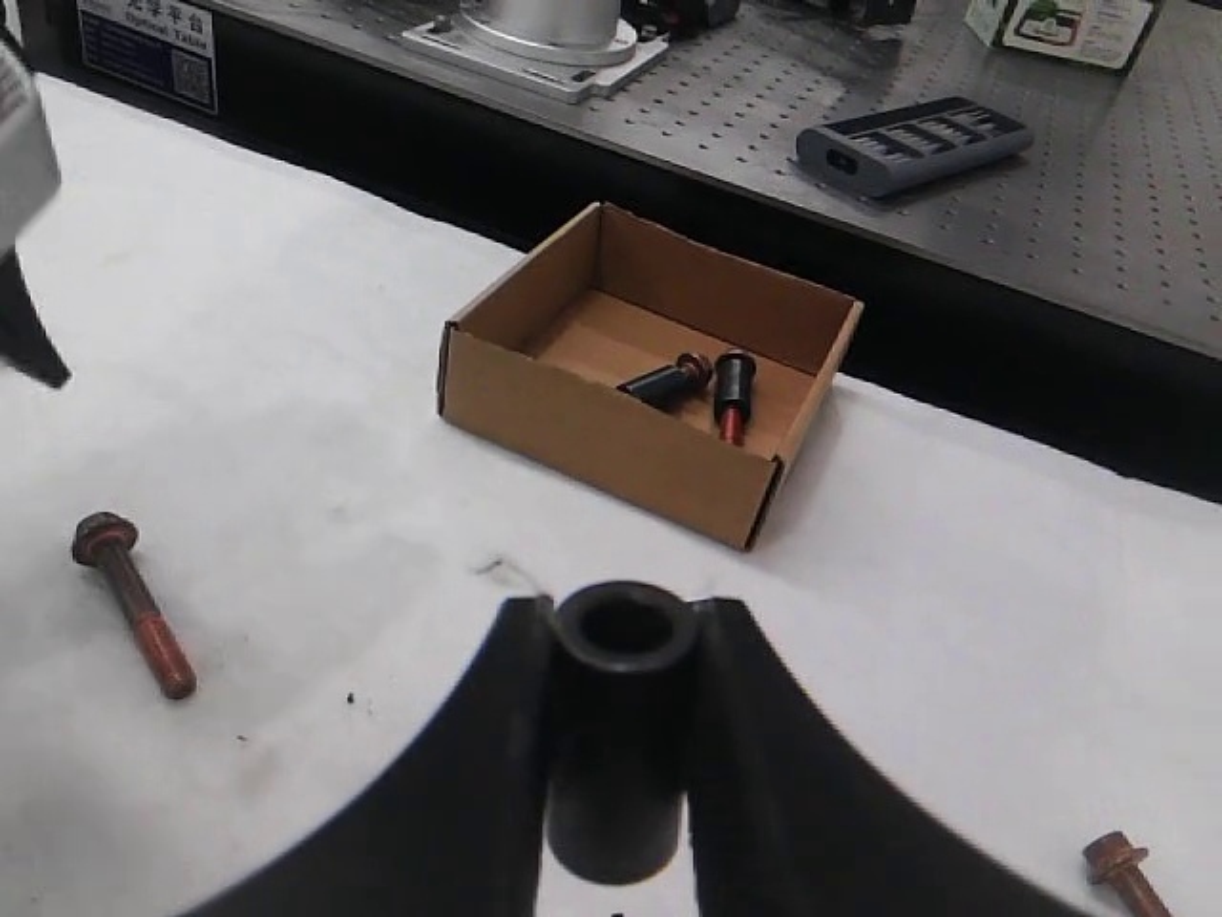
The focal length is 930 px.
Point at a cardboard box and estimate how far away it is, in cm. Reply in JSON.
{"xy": [617, 295], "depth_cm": 52.3}
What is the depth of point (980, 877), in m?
0.066
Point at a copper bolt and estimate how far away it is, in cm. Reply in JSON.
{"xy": [104, 543], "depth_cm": 31.6}
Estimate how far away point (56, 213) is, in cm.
49.1
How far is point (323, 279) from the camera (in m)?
0.488
